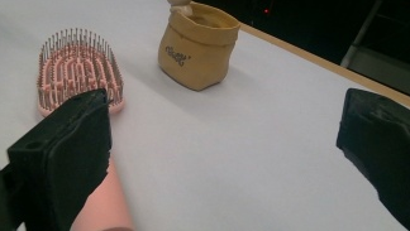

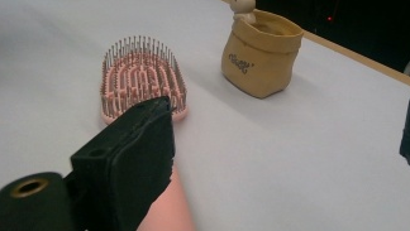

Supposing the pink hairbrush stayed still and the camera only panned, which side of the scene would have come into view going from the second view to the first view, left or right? right
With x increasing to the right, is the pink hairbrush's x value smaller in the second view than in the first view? no
